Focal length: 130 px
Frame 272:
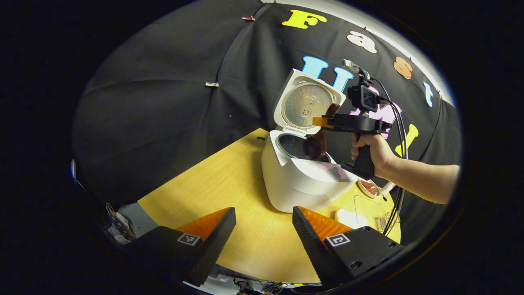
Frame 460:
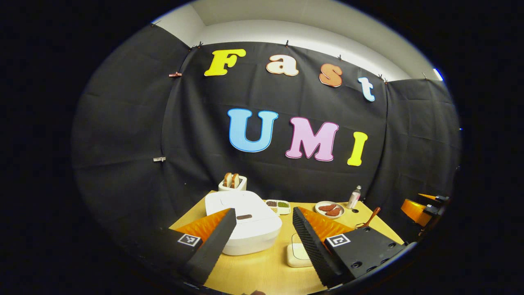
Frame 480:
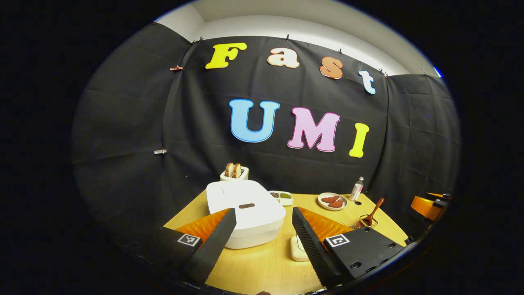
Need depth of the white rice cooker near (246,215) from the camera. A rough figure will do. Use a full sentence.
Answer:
The picture puts the white rice cooker near (246,215) at a depth of 330 millimetres.
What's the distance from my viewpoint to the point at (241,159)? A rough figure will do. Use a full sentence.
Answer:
From the viewpoint of this photo, the point at (241,159) is 896 millimetres away.
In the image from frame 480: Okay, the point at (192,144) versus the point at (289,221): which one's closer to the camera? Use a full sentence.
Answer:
Comparing how far the point at (192,144) and the point at (289,221) are from the camera, the nearer is the point at (289,221).
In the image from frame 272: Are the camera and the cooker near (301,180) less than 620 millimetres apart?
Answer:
yes
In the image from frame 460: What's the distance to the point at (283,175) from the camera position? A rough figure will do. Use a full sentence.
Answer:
In camera coordinates, the point at (283,175) has a depth of 885 millimetres.
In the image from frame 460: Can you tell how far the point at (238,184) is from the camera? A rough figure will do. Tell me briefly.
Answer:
The point at (238,184) is at a depth of 745 millimetres.
